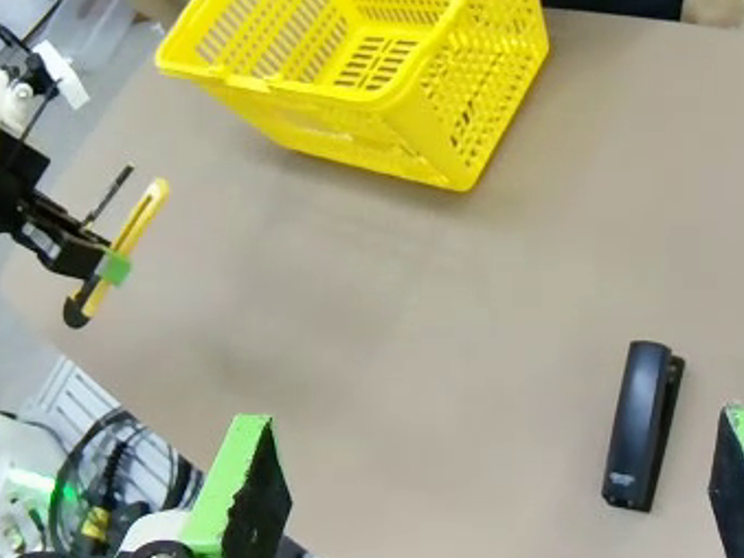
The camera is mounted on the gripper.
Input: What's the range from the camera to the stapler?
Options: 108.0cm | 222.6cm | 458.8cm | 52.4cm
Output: 52.4cm
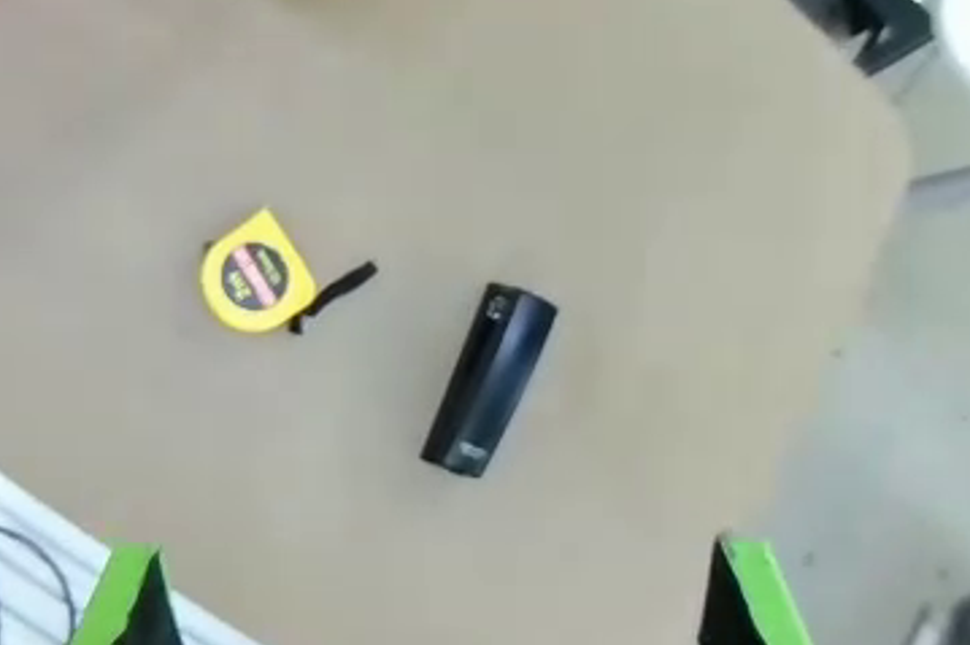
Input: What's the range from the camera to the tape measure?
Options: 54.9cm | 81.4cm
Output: 54.9cm
